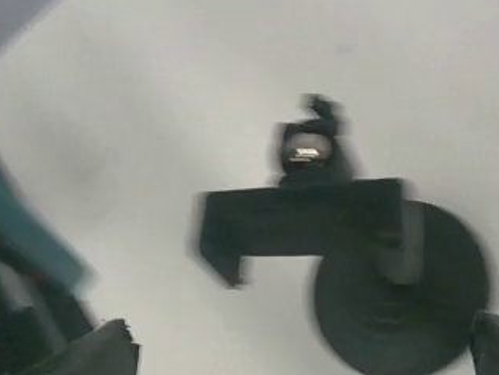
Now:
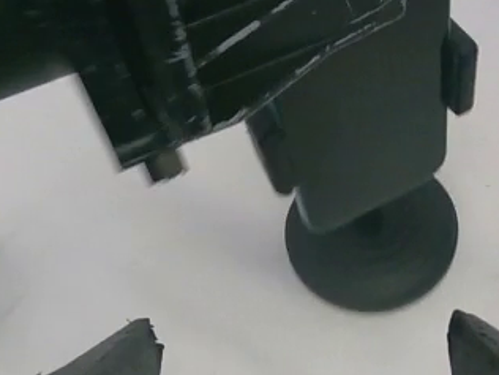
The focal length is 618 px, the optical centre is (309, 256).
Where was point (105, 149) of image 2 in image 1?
[207, 83]
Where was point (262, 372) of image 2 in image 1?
[274, 326]
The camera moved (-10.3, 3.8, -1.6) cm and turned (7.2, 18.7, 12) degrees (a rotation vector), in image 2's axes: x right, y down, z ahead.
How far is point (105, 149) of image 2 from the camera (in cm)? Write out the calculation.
Same point in image 1: (207, 83)
Lens distortion: small
With the camera's turn undone = (207, 83) rotated by (-7.2, -18.7, -12) degrees = (-44, 198)
Disparity in x = -44 - 105 = -149 px
Pixels from centre = -44 - 309 = -353 px
Depth = (focal length * move right - pixels from centre * move ahead) / disparity = (618 * (-10.3) - (-353) * (-1.6)) / (-149) = (-6365.4 - 564.8) / (-149) = -6930.2 / (-149) = 46.5 cm
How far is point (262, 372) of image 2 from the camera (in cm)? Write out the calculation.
Same point in image 1: (274, 326)
Lens distortion: small
With the camera's turn undone = (274, 326) rotated by (-7.2, -18.7, -12) degrees = (84, 443)
Disparity in x = 84 - 262 = -178 px
Pixels from centre = 84 - 309 = -225 px
Depth = (focal length * move right - pixels from centre * move ahead) / disparity = (618 * (-10.3) - (-225) * (-1.6)) / (-178) = (-6365.4 - 360) / (-178) = -6725.4 / (-178) = 37.8 cm
